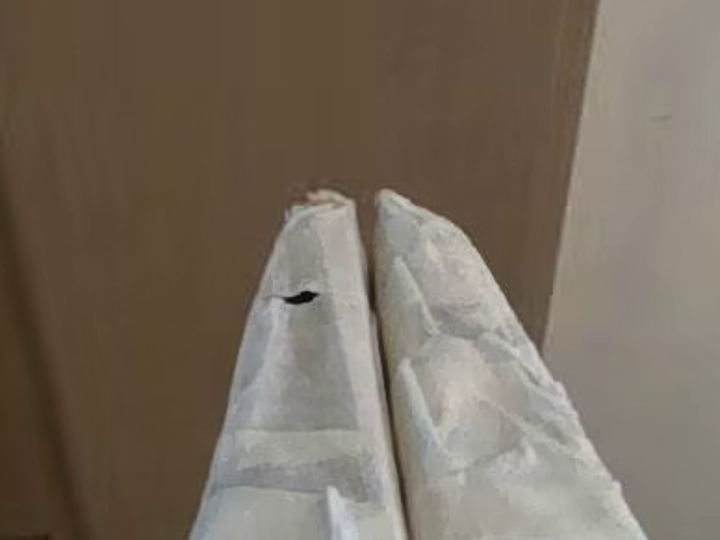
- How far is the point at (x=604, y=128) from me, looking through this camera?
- 607mm
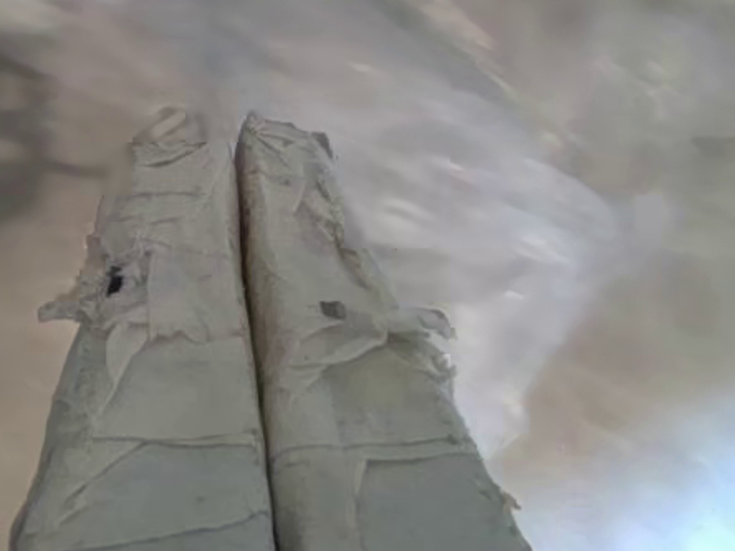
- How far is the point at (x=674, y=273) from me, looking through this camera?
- 763mm
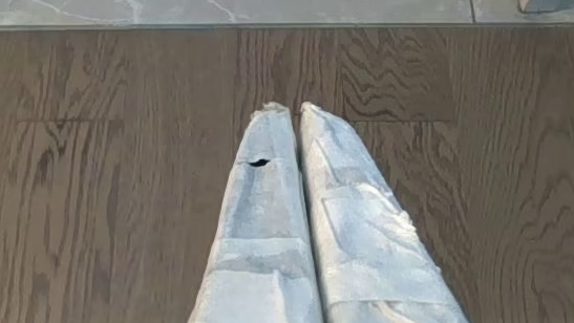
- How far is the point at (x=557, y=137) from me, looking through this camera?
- 816mm
